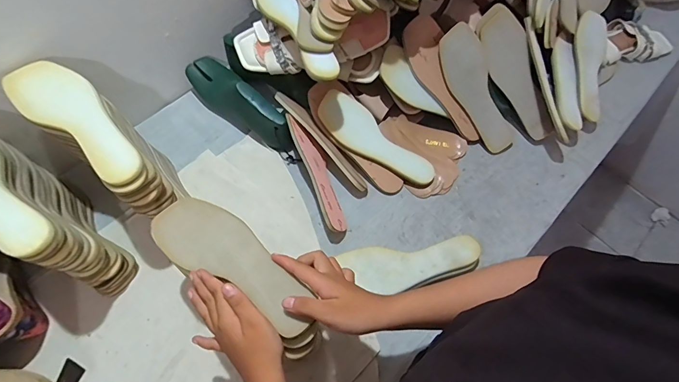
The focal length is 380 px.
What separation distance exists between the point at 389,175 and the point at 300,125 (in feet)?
0.585

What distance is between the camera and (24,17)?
20.54 inches

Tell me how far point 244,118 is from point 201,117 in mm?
107

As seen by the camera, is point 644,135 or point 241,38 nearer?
point 241,38

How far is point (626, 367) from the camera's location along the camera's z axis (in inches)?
7.86

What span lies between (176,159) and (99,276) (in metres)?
0.240

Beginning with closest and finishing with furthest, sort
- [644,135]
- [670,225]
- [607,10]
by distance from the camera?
[607,10] → [644,135] → [670,225]

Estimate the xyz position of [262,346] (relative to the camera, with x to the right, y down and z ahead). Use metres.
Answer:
(-0.078, 0.160, 0.389)

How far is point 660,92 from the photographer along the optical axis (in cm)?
101.3

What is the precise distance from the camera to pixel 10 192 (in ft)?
1.575

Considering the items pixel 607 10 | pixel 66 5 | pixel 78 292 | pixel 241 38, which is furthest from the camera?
pixel 607 10

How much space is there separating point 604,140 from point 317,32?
1.978 feet

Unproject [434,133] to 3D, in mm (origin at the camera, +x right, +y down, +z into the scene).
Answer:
(183, -108, 712)

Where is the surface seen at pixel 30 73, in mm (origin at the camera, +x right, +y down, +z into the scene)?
(-404, -155, 542)

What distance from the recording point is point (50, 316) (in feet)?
1.958

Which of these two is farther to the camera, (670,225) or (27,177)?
(670,225)

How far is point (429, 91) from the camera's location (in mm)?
682

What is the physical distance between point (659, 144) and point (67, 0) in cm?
151.5

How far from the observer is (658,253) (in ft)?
4.360

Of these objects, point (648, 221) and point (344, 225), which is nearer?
point (344, 225)

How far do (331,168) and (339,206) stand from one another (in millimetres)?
77

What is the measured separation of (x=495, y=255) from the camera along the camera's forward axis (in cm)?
61.7

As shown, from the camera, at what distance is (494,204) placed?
2.189 feet
